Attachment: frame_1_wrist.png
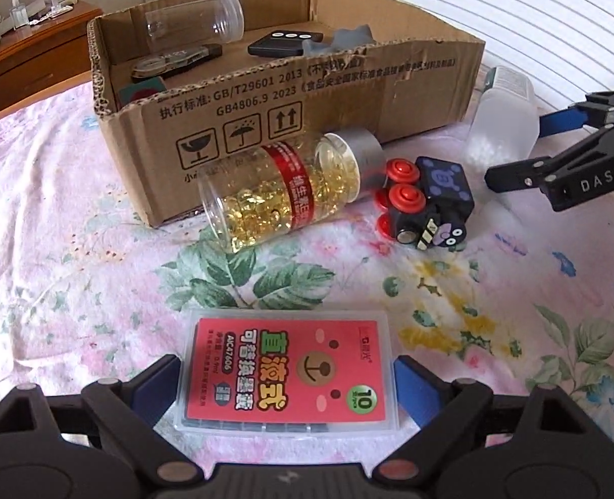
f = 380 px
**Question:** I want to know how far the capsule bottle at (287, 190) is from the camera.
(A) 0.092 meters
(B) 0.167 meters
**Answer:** B

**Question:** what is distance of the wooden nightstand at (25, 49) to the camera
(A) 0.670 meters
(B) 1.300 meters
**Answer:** A

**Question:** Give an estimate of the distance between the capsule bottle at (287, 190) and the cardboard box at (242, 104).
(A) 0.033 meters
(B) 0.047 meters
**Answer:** B

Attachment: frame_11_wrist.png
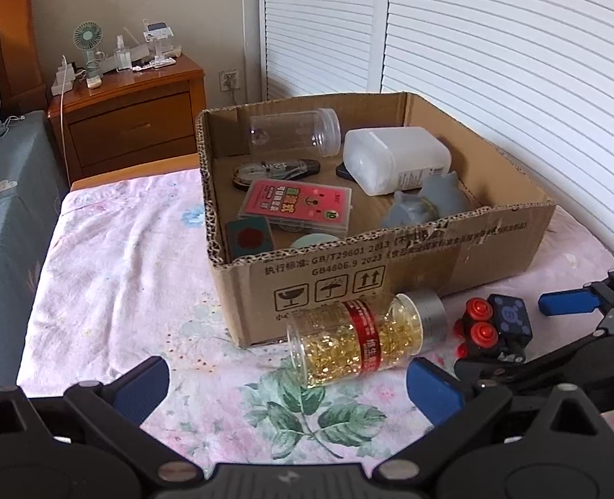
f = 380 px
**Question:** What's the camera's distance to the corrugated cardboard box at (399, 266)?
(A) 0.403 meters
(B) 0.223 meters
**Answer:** B

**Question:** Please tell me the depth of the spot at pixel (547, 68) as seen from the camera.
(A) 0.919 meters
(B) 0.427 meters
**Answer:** B

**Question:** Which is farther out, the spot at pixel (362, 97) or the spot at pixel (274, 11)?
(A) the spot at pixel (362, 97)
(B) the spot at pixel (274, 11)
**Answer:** B

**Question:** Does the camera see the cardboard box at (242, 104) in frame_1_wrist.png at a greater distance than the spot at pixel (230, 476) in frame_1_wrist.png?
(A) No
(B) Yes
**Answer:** B

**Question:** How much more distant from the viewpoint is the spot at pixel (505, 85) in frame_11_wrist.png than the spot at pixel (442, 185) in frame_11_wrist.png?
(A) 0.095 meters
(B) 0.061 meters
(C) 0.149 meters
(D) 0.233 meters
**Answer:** D

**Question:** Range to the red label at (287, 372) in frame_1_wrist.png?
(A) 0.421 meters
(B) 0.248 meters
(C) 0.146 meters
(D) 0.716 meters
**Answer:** C

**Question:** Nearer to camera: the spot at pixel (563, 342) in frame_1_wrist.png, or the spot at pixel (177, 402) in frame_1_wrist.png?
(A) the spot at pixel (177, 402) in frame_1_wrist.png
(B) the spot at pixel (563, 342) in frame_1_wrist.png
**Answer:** A

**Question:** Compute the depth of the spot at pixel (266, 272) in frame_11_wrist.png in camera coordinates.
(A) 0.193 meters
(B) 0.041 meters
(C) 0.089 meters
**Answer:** A

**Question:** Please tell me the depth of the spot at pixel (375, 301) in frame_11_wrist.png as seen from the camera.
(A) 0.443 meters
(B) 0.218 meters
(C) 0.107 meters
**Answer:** B

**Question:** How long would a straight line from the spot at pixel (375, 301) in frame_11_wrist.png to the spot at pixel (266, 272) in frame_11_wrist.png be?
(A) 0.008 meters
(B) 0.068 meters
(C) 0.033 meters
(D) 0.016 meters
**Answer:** B

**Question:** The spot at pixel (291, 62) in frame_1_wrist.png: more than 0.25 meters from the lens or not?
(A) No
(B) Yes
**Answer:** A

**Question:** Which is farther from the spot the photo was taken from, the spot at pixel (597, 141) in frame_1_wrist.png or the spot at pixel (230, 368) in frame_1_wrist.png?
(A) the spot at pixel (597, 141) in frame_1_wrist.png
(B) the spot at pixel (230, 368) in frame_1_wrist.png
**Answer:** A

